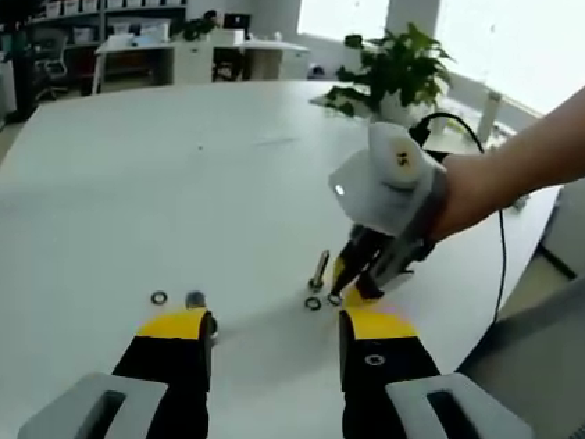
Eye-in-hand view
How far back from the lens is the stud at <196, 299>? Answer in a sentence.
The stud at <196, 299> has a depth from the camera of 236mm.

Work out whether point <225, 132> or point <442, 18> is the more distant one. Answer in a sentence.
Depth comparison of point <225, 132> and point <442, 18>: the farther is point <442, 18>.

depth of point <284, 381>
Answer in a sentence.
The z-distance from the camera to point <284, 381> is 254mm.

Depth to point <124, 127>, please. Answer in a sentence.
The estimated depth of point <124, 127> from the camera is 631mm.

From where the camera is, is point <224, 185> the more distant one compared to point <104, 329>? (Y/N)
Y

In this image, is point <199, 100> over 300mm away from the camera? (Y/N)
Y

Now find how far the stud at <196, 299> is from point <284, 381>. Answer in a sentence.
The direct distance between point <284, 381> and the stud at <196, 299> works out to 116mm.

